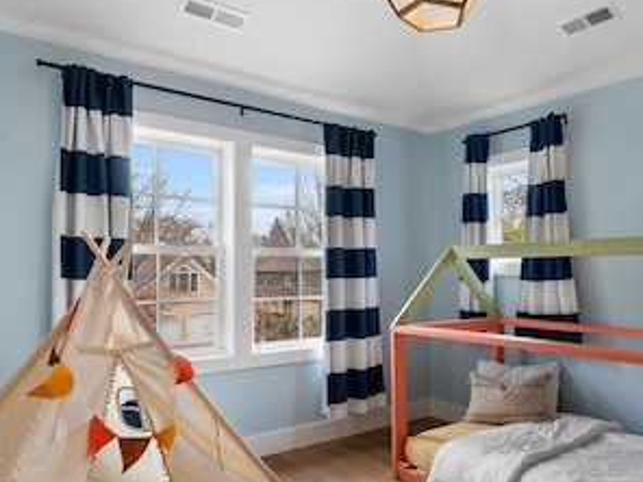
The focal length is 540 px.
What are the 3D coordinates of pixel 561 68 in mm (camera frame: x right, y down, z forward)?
(1459, -1035, 3053)

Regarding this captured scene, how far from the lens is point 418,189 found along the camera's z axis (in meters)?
4.24

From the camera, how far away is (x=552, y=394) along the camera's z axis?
9.31ft

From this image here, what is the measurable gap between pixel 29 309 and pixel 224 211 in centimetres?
115

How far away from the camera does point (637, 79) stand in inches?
111

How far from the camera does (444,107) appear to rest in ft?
12.8

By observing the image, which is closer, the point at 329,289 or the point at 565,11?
the point at 565,11

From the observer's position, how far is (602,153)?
298 cm

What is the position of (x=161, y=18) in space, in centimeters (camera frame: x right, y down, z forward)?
(-74, -111, 304)

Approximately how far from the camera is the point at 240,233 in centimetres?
354

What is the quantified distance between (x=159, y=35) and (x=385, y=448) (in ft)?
9.03

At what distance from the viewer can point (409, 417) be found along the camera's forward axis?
4068 mm

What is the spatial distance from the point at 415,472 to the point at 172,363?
1429 mm

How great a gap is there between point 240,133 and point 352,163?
2.49 ft

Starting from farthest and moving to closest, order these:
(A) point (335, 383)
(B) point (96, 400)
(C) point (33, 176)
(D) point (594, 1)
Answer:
(A) point (335, 383) → (C) point (33, 176) → (D) point (594, 1) → (B) point (96, 400)

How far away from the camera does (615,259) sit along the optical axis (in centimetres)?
289

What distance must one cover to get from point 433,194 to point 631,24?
192 centimetres

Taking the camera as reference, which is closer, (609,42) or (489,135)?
(609,42)

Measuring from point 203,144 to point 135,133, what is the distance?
0.37m

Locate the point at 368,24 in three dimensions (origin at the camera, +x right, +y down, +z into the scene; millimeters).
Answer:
(317, -1244, 3213)

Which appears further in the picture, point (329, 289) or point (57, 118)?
point (329, 289)

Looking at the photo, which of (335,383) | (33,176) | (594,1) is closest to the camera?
(594,1)

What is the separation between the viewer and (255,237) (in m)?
3.66
